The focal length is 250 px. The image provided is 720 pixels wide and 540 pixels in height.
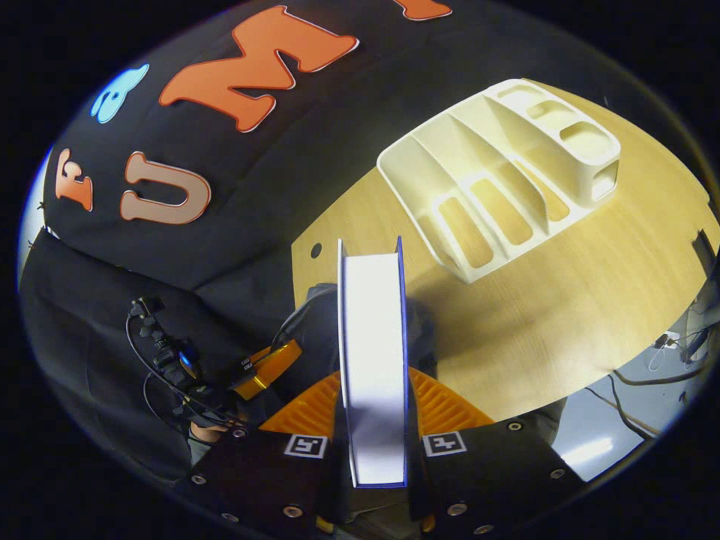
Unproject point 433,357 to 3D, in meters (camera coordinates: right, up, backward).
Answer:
(0.130, -0.175, -0.387)

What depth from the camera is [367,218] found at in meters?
0.622

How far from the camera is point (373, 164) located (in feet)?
2.140

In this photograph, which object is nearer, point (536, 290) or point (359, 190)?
point (536, 290)

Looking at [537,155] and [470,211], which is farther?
[470,211]

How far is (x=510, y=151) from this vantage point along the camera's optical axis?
354 millimetres

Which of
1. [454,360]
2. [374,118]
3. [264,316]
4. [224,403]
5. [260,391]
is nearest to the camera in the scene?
[224,403]

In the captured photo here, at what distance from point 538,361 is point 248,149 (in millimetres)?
750

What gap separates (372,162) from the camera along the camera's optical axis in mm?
640

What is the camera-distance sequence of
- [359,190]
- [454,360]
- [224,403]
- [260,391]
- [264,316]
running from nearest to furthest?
[224,403] → [260,391] → [454,360] → [359,190] → [264,316]

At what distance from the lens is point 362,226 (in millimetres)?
631

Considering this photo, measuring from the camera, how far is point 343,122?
1.593ft

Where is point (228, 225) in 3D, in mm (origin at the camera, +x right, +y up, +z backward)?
(-424, 164, -683)

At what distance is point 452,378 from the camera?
0.349m

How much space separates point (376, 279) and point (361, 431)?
0.323ft

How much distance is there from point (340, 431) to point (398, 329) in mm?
67

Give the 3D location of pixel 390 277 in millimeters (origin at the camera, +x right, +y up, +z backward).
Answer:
(17, -5, -133)

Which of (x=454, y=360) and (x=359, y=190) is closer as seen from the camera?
(x=454, y=360)

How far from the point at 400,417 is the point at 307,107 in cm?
60.9

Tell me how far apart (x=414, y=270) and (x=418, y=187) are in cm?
18.6

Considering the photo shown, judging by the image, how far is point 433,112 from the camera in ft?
1.647

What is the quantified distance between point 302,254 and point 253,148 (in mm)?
443

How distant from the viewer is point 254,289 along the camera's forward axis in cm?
100.6
